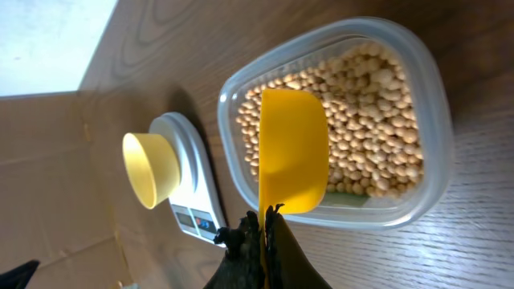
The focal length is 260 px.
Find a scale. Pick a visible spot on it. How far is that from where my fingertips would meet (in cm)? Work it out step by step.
Where the fingertips would meet: at (253, 238), depth ≈ 9.5 cm
Scale: at (193, 201), depth ≈ 41.6 cm
Ahead = object depth - fingertip depth = 41.6 - 9.5 = 32.1 cm
Right of the fingertips ≈ -9.6 cm
Down from the fingertips ≈ 5.8 cm
Distance = √(ahead² + right² + down²) = √(32.1² + (-9.6)² + 5.8²) = 34.0 cm
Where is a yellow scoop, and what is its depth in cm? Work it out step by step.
Location: (293, 136)
Opposite edges: (293, 213), (294, 91)
Span in pixels = √((294 - 293)² + (213 - 91)²) = 122 px
Real span ≈ 5.6 cm
Depth = focal length × real span / span in pixels = 260 × 5.6 / 122 = 11.9 cm
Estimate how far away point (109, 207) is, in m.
1.048
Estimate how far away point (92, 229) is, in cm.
100.7
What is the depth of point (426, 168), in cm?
12.1
